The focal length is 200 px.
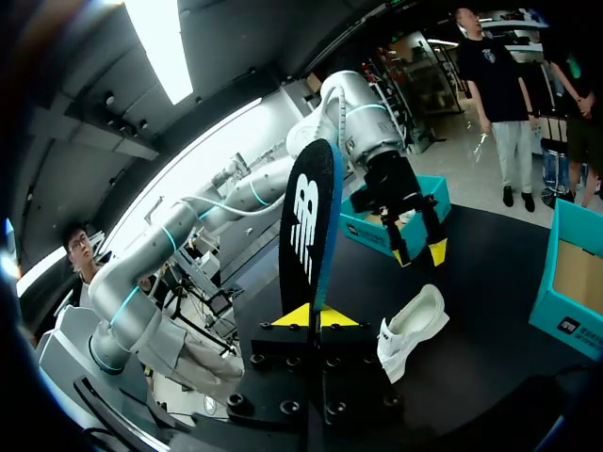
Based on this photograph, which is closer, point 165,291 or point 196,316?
point 165,291

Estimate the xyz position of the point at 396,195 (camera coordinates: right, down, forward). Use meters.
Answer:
(0.116, -0.053, 0.268)

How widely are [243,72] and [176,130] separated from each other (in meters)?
2.05

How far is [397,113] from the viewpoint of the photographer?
269.5cm

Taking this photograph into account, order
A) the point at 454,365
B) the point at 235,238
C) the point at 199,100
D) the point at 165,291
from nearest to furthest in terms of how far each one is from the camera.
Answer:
the point at 454,365 → the point at 235,238 → the point at 165,291 → the point at 199,100

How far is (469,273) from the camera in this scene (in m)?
0.41

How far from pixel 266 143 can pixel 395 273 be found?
4.37 metres

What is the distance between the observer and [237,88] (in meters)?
3.52

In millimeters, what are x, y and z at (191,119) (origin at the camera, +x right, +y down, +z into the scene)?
(-2848, -2573, 3317)

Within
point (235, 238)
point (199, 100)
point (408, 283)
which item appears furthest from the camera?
point (199, 100)

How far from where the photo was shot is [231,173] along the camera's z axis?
148.9cm

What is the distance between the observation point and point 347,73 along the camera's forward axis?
0.918 feet

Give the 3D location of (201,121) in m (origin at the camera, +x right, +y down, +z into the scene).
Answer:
(-2.626, -2.523, 3.431)

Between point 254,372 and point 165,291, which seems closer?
point 254,372

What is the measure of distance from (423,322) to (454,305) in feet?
0.36

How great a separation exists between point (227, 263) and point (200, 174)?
327.8 cm

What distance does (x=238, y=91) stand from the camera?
3.56 m

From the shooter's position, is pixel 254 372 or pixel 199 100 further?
pixel 199 100

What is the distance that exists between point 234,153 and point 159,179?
1.90 m

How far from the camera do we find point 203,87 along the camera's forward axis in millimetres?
2806

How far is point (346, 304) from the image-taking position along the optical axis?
1.934ft

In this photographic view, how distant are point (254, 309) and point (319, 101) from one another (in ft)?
16.80

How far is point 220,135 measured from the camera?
370.2 centimetres
